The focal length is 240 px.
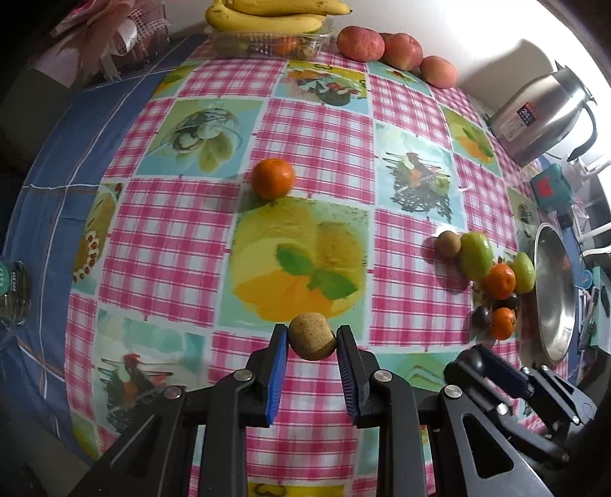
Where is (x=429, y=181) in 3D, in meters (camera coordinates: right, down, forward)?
(0.136, -0.100, 0.228)

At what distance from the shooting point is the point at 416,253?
206mm

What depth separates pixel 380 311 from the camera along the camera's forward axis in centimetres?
18.8

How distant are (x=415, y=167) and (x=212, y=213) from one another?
218 mm

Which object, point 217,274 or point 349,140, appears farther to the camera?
point 349,140

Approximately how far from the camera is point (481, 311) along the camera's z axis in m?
0.190

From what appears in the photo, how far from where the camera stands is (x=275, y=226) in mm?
188

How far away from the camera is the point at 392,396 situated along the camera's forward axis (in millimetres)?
64

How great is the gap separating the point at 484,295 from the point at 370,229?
0.524 feet

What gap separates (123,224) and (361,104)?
0.297m

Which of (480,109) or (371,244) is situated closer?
(371,244)

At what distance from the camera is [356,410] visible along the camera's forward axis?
6.5cm

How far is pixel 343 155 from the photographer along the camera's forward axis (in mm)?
214

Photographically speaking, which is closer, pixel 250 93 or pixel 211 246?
pixel 211 246

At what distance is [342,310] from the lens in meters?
0.183

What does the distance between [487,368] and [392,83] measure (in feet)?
1.263

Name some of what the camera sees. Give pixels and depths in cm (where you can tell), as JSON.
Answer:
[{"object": "lone orange", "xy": [274, 179], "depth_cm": 16.6}, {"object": "checked tablecloth", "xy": [172, 237], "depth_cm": 17.2}, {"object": "small brown kiwi", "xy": [312, 337], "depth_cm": 10.6}, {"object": "steel kettle", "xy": [542, 119]}]

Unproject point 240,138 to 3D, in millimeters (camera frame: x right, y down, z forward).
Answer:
(-69, -130, 200)
